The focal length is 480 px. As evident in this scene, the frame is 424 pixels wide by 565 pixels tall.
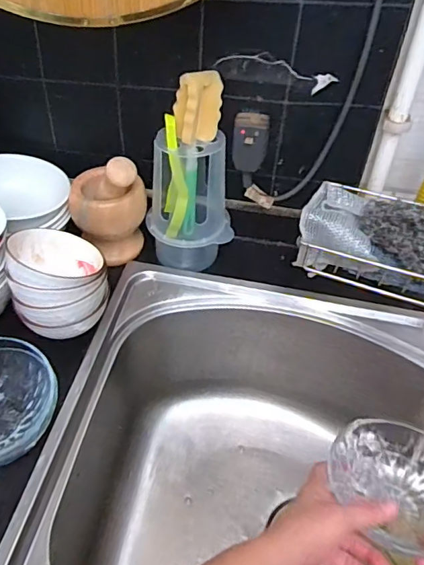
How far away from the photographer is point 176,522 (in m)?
0.631

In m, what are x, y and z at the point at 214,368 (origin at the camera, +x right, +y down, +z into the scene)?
(-0.004, 0.117, 0.719)

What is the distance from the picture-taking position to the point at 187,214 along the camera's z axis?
0.644m

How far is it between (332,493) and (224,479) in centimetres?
22.7

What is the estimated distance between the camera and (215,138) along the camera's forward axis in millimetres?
573

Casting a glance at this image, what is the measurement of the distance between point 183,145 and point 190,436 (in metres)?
0.403

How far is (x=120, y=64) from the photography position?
58.2cm

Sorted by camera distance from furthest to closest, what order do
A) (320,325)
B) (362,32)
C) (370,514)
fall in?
(320,325) → (362,32) → (370,514)

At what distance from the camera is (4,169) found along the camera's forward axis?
0.660m

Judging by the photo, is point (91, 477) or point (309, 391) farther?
point (309, 391)

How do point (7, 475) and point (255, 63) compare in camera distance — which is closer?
point (7, 475)

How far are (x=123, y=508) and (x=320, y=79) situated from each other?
56.1cm

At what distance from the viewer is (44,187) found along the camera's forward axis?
0.722 m

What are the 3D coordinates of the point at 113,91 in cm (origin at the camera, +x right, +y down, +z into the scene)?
(-13.5, -26.1, 61.0)

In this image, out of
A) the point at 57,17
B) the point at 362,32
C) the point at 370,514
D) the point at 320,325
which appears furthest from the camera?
the point at 320,325

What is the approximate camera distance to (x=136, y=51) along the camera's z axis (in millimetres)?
578

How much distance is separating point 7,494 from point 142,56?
0.516 metres

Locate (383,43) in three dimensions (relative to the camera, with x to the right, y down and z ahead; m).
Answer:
(0.182, -0.261, 0.517)

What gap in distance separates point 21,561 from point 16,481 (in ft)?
0.211

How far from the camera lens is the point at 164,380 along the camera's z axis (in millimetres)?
693

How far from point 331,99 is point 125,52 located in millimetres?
263

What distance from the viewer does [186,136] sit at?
549 mm

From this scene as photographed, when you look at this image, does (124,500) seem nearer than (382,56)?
No
